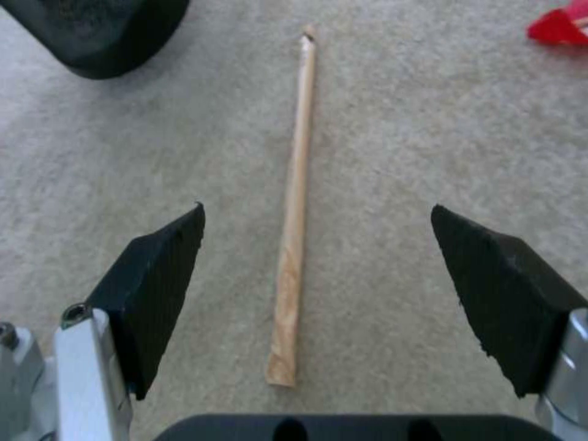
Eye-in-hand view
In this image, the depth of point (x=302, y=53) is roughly 306 mm.
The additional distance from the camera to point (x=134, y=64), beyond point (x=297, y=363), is 153 mm.
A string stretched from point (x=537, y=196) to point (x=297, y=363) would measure 194 mm.
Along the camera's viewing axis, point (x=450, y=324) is 188 mm out.
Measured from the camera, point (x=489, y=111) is 249 mm away.
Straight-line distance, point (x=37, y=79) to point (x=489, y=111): 531 mm.
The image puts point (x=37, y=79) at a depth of 394 mm.
